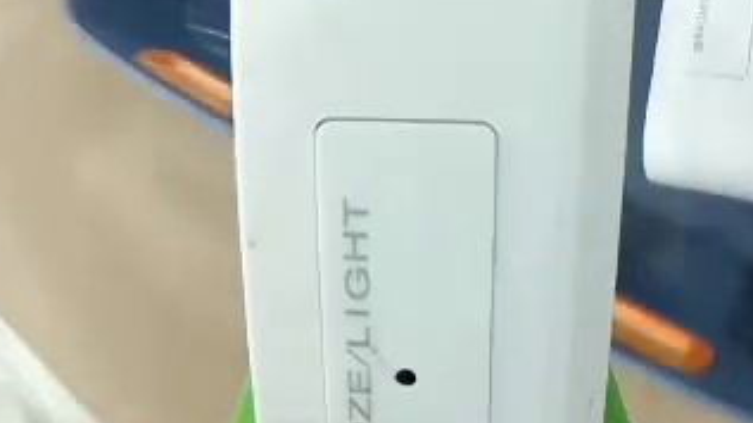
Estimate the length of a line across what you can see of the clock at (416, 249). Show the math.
Actual span ≈ 4.4 cm
Edge pixels: (241, 249), (616, 249)
Span in the image = 616 − 241 = 375 px
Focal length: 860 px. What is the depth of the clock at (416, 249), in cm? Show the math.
Distance from the camera = focal length × actual span / span in the image = 860 × 4.4 / 375 = 10.1 cm
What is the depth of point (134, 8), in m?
0.418
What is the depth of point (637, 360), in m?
0.260
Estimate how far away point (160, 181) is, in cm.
47.0
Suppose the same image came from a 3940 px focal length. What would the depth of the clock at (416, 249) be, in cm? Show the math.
Distance from the camera = focal length × actual span / span in the image = 3940 × 4.4 / 375 = 46.2 cm
